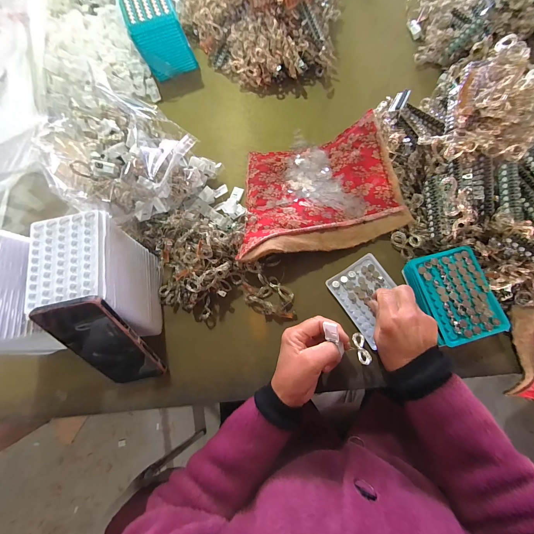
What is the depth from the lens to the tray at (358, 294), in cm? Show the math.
Opposite edges: (326, 281), (375, 350)
Actual size across the line of sight ≈ 13.7 cm
Apparent size = sqrt((375 - 326)^2 + (350 - 281)^2) = 85 px
Focal length ≈ 260 px
Distance = focal length * actual size / apparent size = 260 * 13.7 / 85 = 41.9 cm
